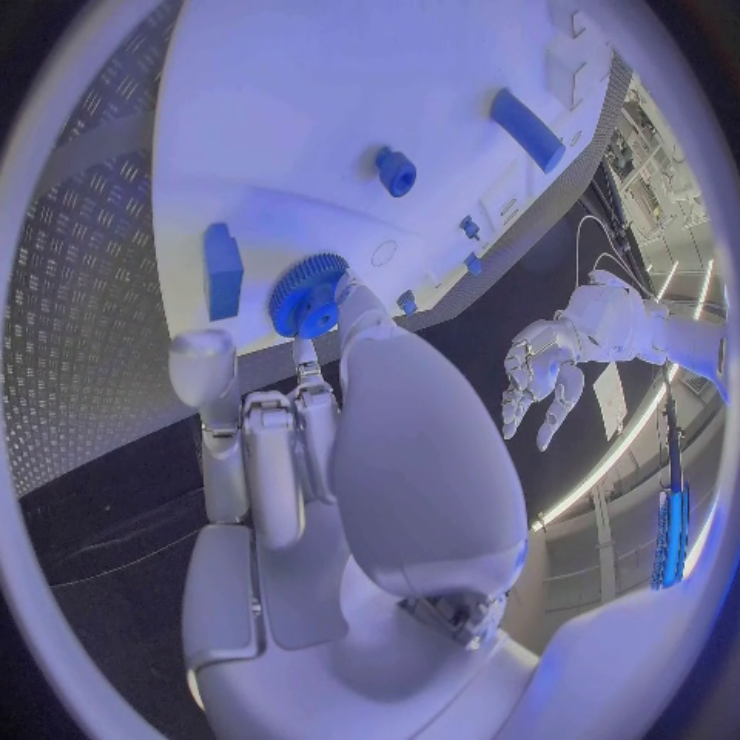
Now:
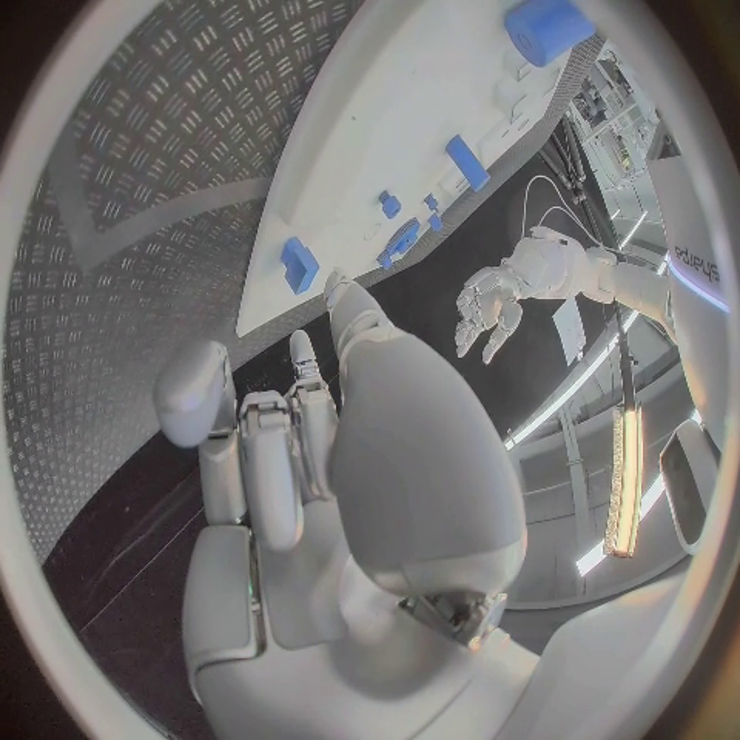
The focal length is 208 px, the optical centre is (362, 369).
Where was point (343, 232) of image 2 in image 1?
[334, 236]
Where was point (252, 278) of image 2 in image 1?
[174, 282]
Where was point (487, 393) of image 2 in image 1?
[519, 470]
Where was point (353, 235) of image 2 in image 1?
[355, 248]
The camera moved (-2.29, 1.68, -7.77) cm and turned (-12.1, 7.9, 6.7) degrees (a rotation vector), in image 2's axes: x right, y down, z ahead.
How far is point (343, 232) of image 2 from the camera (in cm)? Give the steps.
Match in image 1: (334, 236)
Lens distortion: too large to triangulate
Depth by eye ≈ 17.4 cm
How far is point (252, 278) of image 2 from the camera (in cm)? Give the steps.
Match in image 1: (174, 282)
Lens distortion: too large to triangulate
Depth by eye ≈ 12.8 cm
